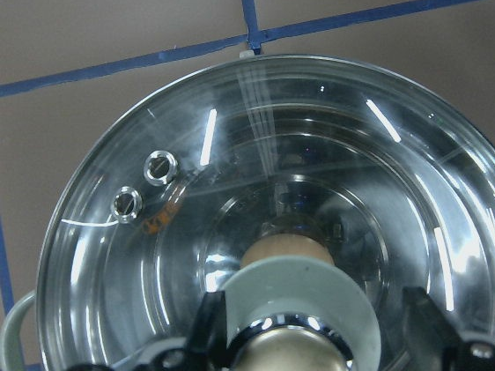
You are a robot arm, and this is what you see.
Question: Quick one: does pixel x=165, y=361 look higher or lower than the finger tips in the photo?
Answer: lower

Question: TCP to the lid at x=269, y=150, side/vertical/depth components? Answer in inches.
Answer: 0.8 left; 2.3 up; 2.9 forward

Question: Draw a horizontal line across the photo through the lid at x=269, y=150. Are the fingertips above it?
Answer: no

